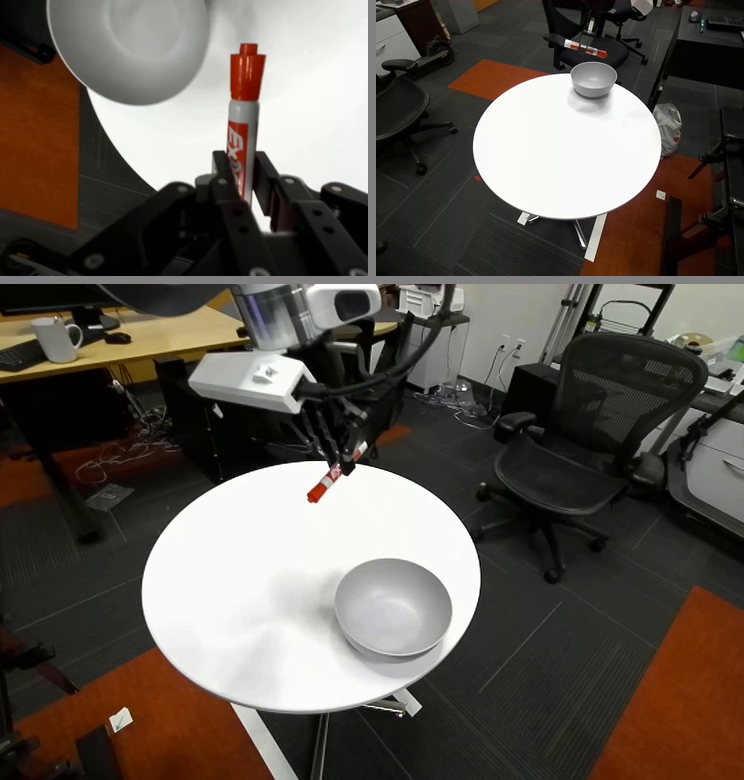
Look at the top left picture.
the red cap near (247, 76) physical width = 16 mm
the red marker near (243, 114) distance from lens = 149 mm
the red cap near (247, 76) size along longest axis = 29 mm
